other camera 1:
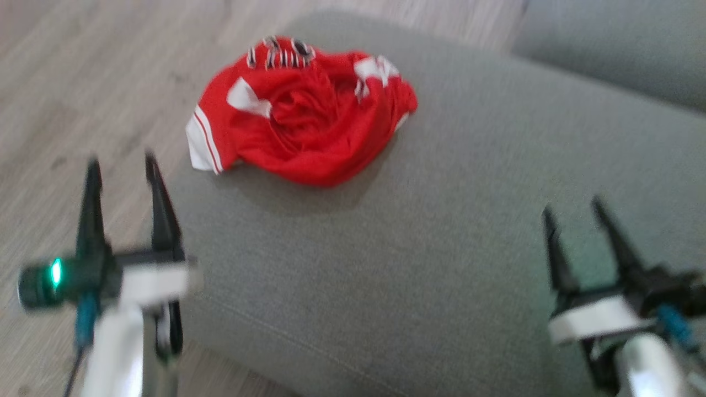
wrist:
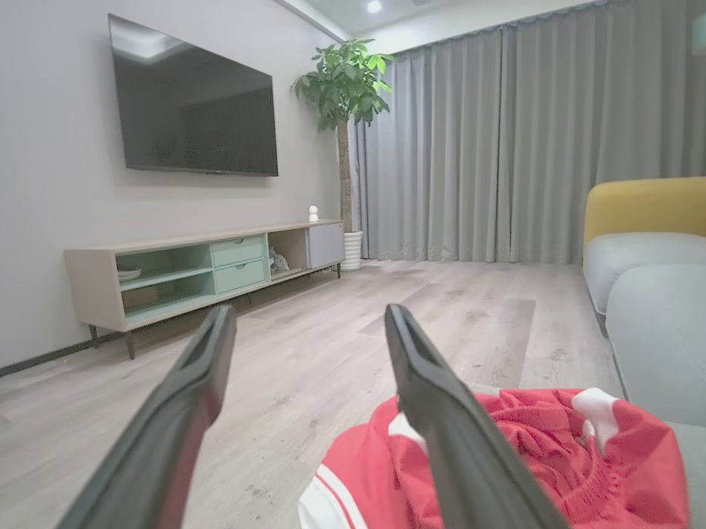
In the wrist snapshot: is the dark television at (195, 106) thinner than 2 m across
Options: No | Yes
Yes
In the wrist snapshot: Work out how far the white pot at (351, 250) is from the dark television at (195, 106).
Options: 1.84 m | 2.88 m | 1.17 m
1.84 m
